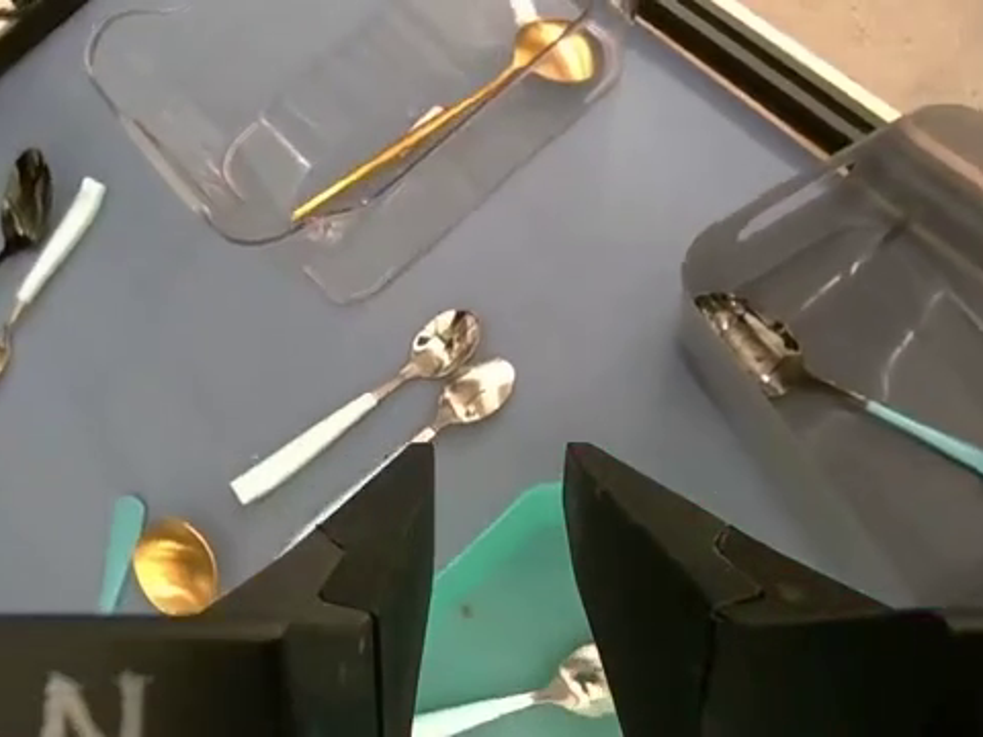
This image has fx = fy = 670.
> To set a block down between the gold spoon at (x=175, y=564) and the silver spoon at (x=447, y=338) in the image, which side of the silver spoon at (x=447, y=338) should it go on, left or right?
Left.
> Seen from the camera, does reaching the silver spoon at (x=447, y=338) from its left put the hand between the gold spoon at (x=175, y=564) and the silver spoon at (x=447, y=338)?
Yes.
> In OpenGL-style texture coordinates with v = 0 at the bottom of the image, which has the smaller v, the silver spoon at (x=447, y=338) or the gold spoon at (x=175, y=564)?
The gold spoon.
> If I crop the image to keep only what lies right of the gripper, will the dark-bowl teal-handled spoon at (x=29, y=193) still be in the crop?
No.
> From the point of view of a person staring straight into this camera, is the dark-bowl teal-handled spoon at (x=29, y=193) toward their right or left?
Right.
